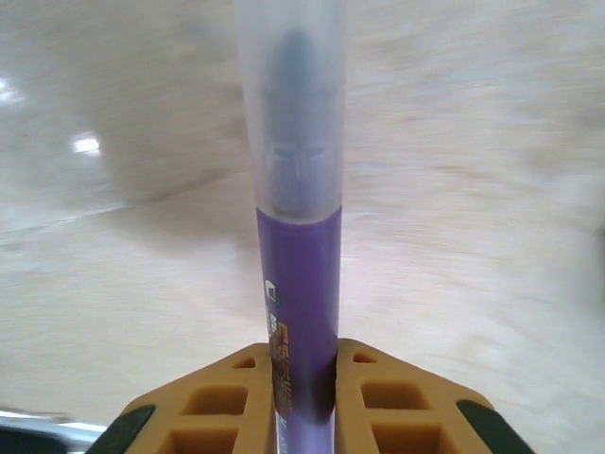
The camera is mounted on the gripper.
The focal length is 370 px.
[INFO] viewer distance to pixel x=521, y=81: 110 millimetres.
[INFO] camera-to-purple marker located at x=298, y=285 distance: 63 millimetres.
[INFO] pixel x=281, y=259 distance from lens: 62 millimetres.
[INFO] pixel x=475, y=85 depth value: 107 millimetres.
[INFO] distance from camera to pixel x=36, y=292: 105 millimetres.
[INFO] pixel x=546, y=56 vs pixel x=233, y=349 farther: Pixel x=233, y=349.
[INFO] pixel x=247, y=262 observed depth: 119 millimetres.
